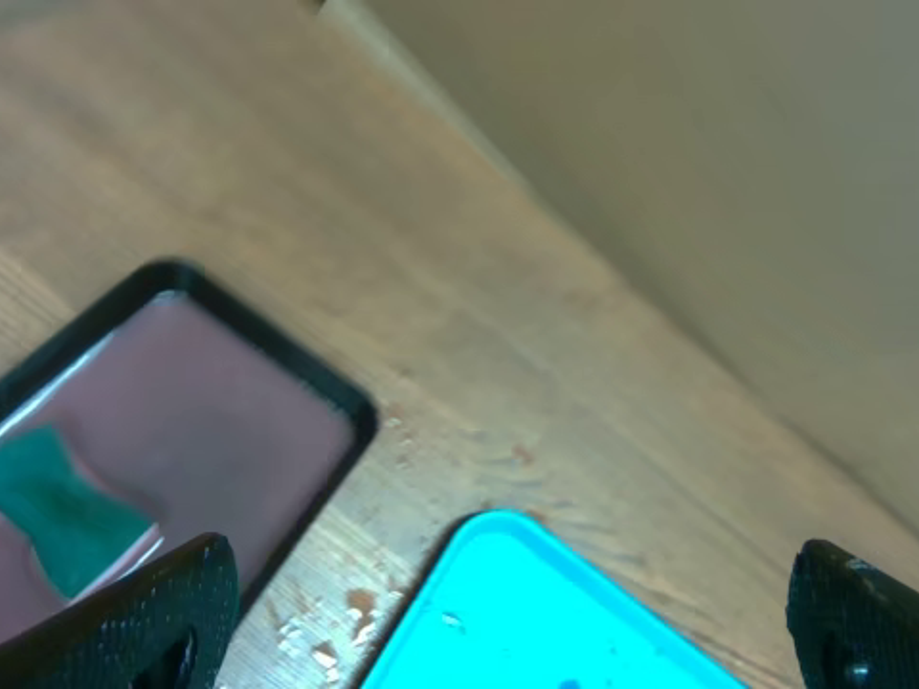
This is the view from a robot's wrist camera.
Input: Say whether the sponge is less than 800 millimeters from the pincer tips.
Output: Yes.
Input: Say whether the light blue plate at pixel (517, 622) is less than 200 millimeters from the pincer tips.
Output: No.
